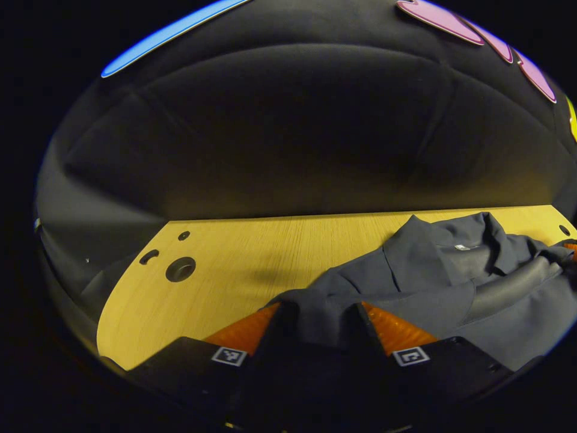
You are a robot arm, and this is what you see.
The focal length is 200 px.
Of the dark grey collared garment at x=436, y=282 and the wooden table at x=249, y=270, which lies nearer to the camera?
The dark grey collared garment, it seems.
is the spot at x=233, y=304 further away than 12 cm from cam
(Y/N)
Y.
